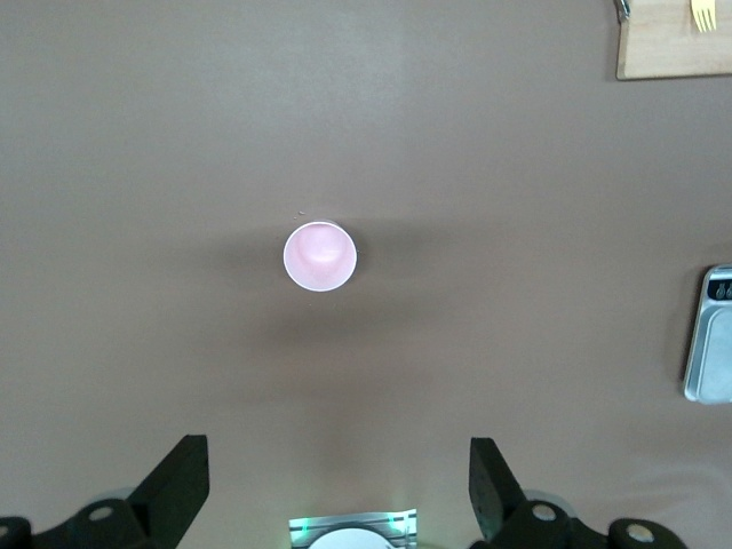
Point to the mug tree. No mug tree in view, so I can't say.
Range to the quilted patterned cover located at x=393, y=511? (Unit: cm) I can't answer that: there isn't a quilted patterned cover in the photo.
